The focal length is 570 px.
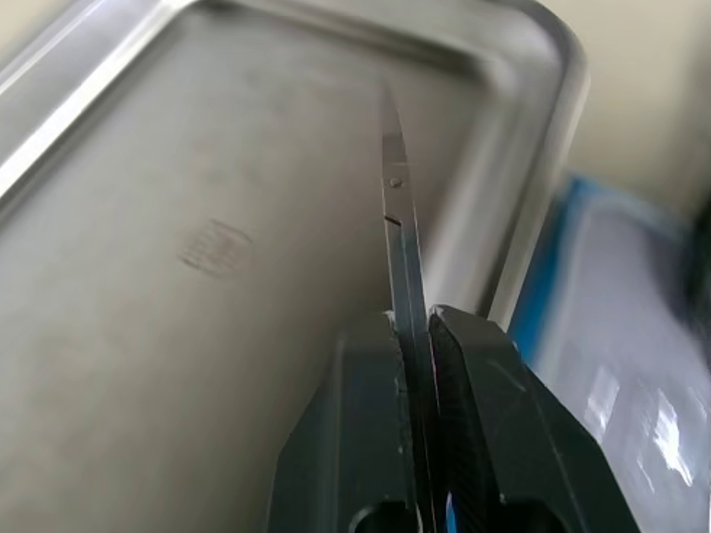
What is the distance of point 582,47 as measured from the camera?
9.44 inches

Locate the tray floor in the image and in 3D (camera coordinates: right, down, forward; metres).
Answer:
[173, 157], at (-0.071, -0.043, 0.224)

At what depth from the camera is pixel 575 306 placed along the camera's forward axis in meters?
0.178

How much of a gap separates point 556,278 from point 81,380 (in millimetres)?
153

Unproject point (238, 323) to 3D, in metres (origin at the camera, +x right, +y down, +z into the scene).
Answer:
(-0.038, 0.018, 0.184)

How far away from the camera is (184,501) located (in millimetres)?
157

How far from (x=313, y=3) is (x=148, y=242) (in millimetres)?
134

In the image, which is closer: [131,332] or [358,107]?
[131,332]

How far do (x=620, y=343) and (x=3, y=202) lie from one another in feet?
0.711

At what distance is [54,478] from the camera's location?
0.162m

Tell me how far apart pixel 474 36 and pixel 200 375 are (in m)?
0.173

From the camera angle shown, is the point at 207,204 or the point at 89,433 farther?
the point at 207,204

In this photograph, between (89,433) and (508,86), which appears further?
(508,86)

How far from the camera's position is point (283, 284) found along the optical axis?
0.626 ft

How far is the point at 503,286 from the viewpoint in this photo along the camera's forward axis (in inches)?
7.23

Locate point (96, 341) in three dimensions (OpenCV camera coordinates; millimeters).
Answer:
(-83, 24, 184)

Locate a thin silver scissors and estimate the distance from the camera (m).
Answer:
(398,220), 0.111 m

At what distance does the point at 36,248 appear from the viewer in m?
0.204

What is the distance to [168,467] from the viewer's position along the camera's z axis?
6.37 inches
